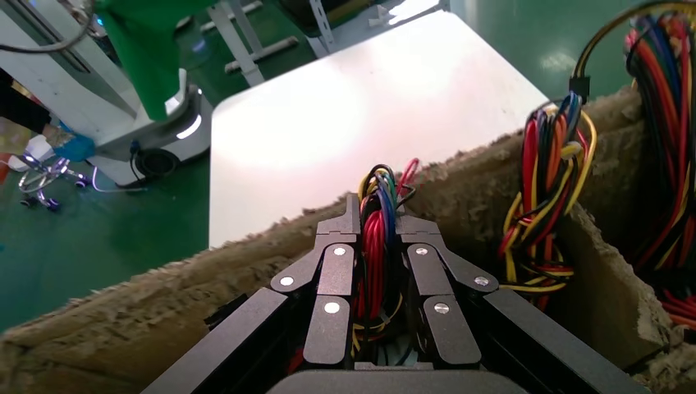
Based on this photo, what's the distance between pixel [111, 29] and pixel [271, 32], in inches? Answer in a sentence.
Pixel [111, 29] and pixel [271, 32] sit about 62.9 inches from each other.
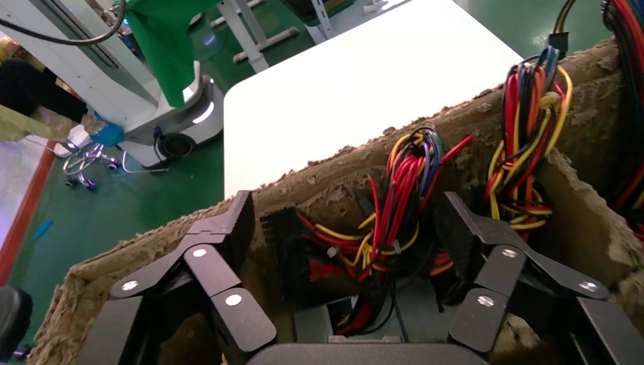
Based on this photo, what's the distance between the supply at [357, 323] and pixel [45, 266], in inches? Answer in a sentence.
The supply at [357, 323] and pixel [45, 266] sit about 91.2 inches from each other.
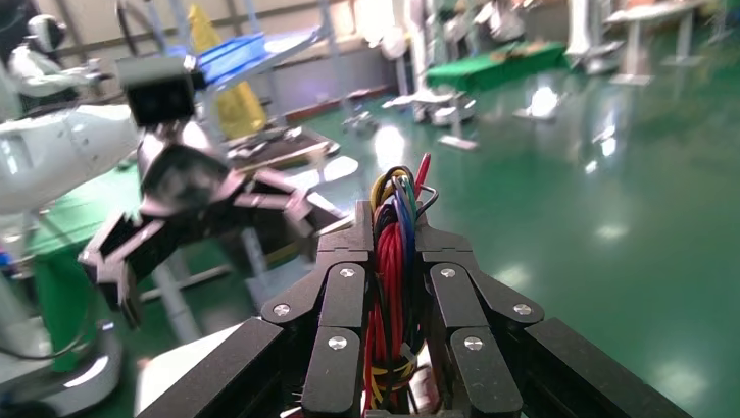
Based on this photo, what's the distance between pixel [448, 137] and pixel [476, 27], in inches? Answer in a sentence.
Pixel [448, 137] and pixel [476, 27] sit about 47.3 inches from each other.
